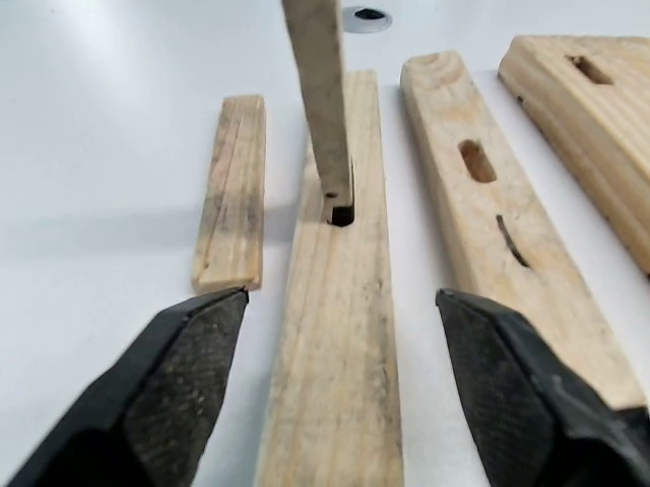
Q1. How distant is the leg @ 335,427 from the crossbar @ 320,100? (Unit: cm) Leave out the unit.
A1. 9.0

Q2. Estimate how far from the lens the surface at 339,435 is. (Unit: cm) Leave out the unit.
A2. 8.5

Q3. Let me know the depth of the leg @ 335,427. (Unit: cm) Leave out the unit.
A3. 8.6

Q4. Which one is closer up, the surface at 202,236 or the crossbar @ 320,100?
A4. crossbar @ 320,100

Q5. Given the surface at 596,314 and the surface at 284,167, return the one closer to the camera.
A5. surface at 596,314

